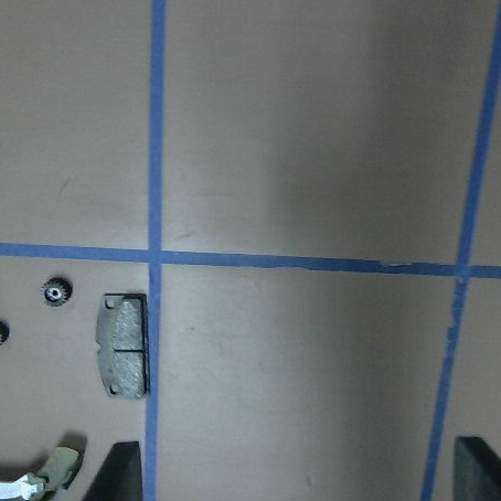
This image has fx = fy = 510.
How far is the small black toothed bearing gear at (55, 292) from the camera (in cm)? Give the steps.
True size: about 2.3 cm
Edge pixels: (46, 302), (67, 281)
Apparent size = sqrt((67 - 46)^2 + (302 - 281)^2) = 30 px
Distance from the camera = focal length * true size / apparent size = 510 * 2.3 / 30 = 39.1 cm
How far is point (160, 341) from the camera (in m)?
0.415
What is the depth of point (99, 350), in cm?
41.4
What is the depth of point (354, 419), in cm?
42.9
